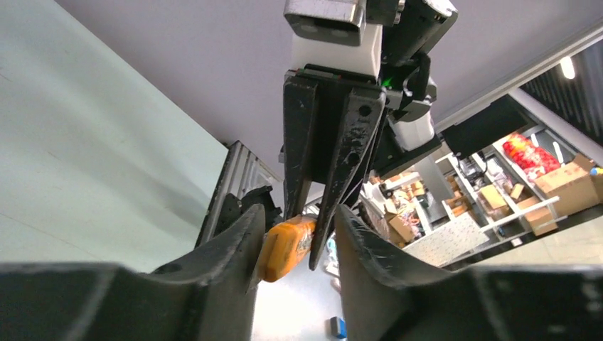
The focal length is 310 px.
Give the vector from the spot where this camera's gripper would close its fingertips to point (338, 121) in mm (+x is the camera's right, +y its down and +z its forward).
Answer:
(26, -52, 62)

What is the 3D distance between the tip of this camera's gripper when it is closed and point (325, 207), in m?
0.058

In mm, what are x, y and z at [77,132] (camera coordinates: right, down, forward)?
(-378, -65, 506)

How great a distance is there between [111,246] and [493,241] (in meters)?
4.452

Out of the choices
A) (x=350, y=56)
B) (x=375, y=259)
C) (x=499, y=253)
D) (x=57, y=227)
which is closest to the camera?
(x=375, y=259)

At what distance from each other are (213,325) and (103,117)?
62.5 cm

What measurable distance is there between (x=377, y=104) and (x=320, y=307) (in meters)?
0.730

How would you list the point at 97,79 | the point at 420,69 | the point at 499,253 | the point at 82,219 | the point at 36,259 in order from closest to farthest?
the point at 420,69 < the point at 36,259 < the point at 82,219 < the point at 97,79 < the point at 499,253

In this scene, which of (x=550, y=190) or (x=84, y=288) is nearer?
(x=84, y=288)

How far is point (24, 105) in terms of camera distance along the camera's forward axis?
0.458 meters

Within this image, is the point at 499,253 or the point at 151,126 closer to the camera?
the point at 151,126

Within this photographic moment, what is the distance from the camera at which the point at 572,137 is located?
11.980 feet

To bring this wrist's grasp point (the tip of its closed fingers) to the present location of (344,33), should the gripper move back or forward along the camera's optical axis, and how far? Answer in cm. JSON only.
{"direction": "forward", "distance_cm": 2.2}

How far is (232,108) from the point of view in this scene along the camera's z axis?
82.9 centimetres

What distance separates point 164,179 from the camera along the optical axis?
1.984ft

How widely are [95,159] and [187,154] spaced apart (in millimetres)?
208

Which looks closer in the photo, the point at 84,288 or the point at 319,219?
the point at 84,288

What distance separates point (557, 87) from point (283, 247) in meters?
4.833

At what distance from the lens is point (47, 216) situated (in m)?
0.407

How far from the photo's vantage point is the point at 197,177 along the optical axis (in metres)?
0.683

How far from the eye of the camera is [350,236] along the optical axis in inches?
3.87

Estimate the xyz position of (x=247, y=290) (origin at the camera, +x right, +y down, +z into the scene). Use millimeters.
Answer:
(-18, 38, 98)

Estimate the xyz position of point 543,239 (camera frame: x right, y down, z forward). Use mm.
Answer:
(2769, 790, 3490)

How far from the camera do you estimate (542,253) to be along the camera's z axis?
338.6 cm

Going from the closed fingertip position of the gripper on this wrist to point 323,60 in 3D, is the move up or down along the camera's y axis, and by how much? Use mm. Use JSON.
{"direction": "up", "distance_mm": 91}

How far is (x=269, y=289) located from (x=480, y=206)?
3.991 metres

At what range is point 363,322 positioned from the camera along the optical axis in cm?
7.5
